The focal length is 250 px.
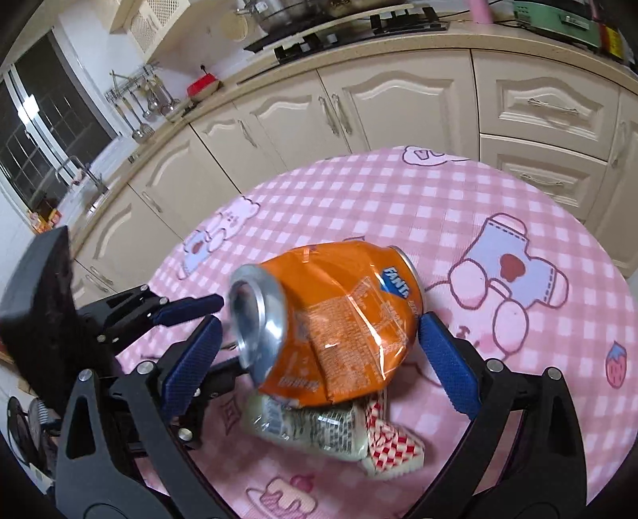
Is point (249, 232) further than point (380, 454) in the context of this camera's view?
Yes

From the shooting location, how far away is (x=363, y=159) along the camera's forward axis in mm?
259

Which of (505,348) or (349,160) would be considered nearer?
(505,348)

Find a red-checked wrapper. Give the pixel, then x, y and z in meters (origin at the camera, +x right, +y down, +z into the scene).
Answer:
(394,446), at (0.035, 0.096, 0.085)

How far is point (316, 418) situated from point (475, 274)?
0.429ft

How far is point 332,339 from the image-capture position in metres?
0.10

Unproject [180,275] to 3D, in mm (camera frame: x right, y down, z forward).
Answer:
(-173, 36, 268)

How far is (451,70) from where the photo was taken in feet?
1.25

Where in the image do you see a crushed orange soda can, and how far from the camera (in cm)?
(330, 319), 10.3 cm

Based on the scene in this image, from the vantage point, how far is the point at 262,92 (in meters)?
0.69

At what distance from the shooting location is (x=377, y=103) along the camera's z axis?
559 mm

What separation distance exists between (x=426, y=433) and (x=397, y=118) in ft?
2.16

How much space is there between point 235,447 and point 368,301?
143mm

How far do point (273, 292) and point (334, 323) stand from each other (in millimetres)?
29

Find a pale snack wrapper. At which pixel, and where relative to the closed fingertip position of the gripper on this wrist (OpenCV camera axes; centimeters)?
(307, 423), offset (-0.9, 6.2, -1.7)

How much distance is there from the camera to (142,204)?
35.73 inches

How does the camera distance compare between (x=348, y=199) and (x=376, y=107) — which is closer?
(x=348, y=199)

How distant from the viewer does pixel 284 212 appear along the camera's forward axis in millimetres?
256

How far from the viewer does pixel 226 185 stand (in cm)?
128.9

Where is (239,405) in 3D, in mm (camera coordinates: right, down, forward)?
(-59, 115, 144)
